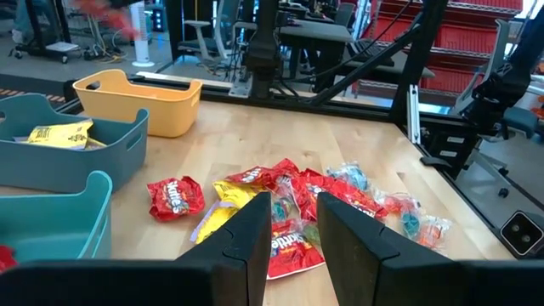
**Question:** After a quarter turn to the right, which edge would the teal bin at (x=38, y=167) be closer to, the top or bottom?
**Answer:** top

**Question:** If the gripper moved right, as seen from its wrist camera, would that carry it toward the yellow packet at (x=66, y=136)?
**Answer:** no

